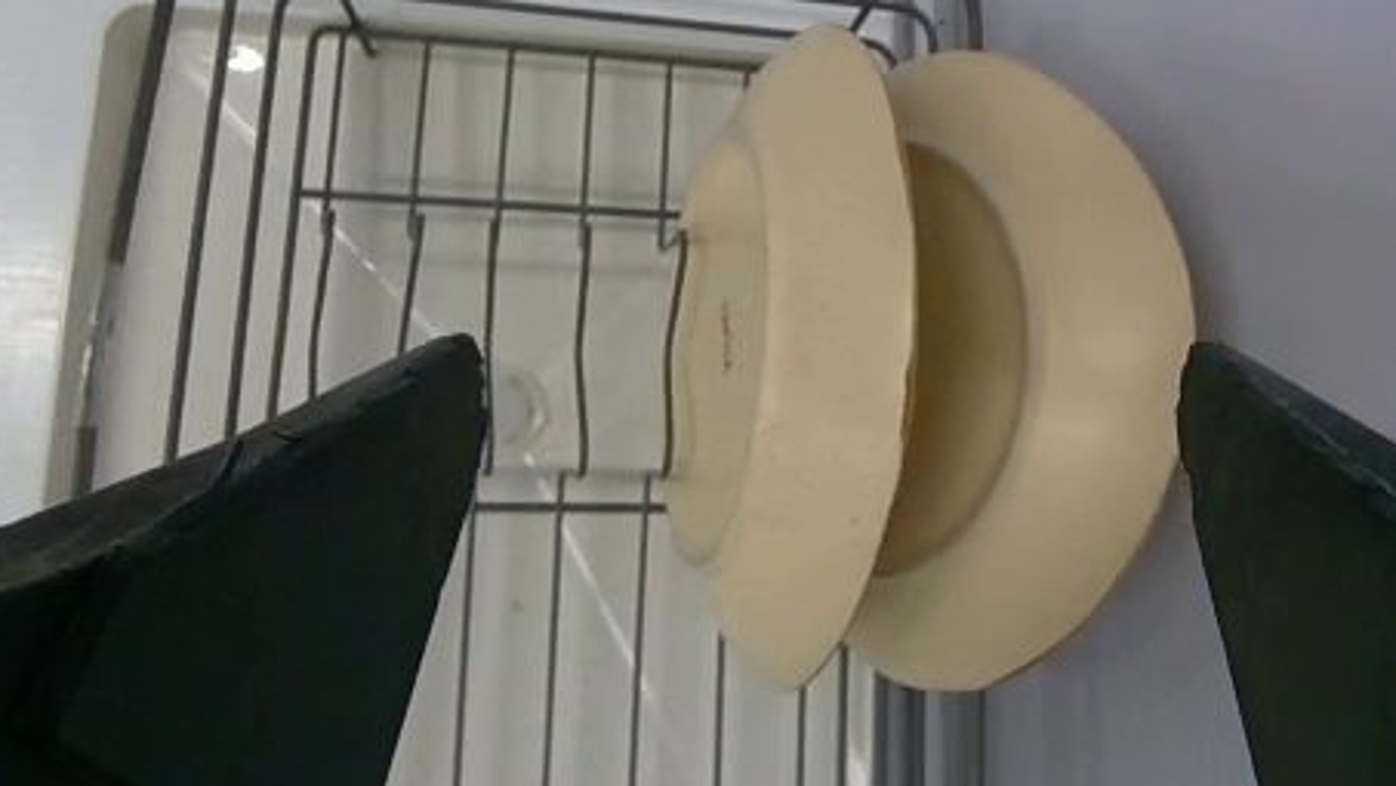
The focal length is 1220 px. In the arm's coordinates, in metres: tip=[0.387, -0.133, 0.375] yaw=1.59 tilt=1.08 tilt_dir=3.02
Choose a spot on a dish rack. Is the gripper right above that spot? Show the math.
Dish rack: pixel (402, 127)
Spot straight below the gripper: (664, 419)
Error right in the image ≈ -0.101 m
Error up in the image ≈ 0.111 m
Image right, in the arm's axes = (cos(yaw), sin(yaw)) = (cos(1.59), sin(1.59)) = (-0.019, 1.000)
Image up, in the arm's axes = (-sin(yaw), cos(yaw)) = (-1.000, -0.019)
Move = error right × image right + error up × image up = -0.101 × (-0.019, 1.000) + 0.111 × (-1.000, -0.019) = (-0.109, -0.103) m
Target = tip + move = (0.387, -0.133) + (-0.109, -0.103) = (0.278, -0.236) m
Distance to move = √((-0.109)² + (-0.103)²) = 0.150 m
Lined up (within 0.02 m)? 0.150 ≥ 0.02, so no
